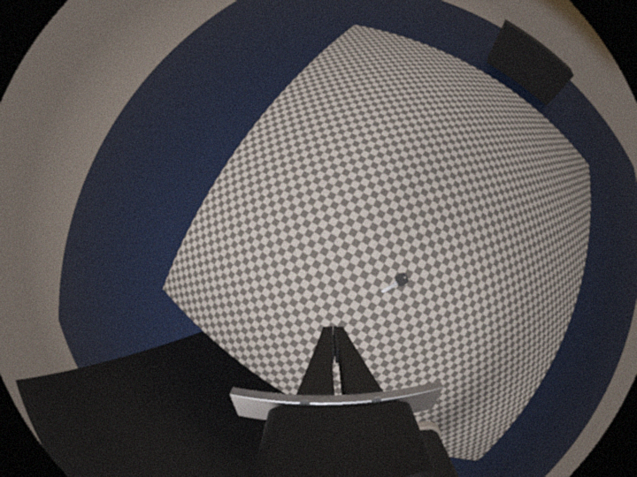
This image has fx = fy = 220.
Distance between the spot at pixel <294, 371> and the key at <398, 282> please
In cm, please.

23.7 centimetres

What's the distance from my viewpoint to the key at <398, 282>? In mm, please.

320 millimetres

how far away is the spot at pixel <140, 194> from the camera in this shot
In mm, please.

1602 millimetres

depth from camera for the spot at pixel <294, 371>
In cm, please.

32.7 centimetres

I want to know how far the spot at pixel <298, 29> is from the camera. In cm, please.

163.7 centimetres

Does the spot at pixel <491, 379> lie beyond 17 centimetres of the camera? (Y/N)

Y

